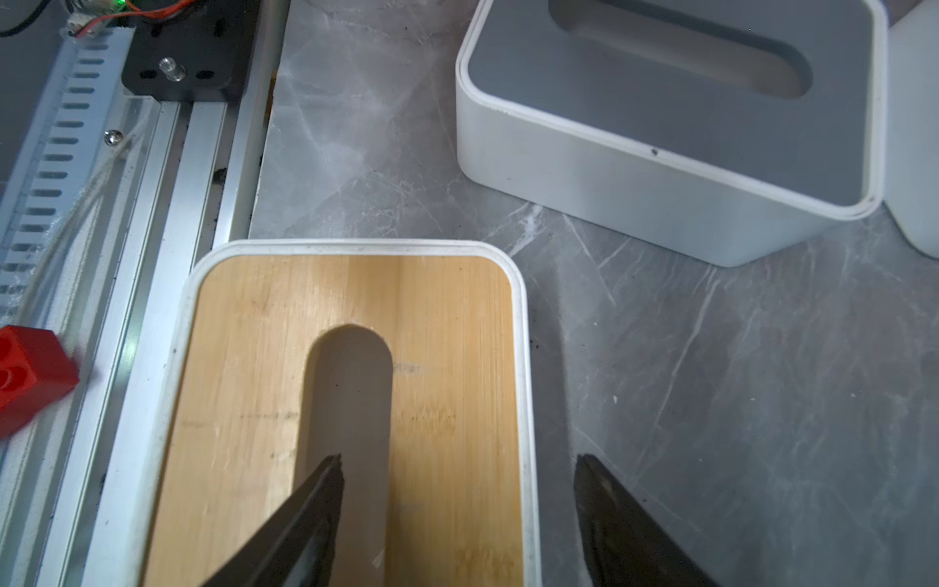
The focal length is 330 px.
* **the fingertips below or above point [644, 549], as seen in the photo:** above
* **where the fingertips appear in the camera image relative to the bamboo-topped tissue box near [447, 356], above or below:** below
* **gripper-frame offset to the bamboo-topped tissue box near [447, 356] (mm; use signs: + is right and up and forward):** (-5, +15, +32)
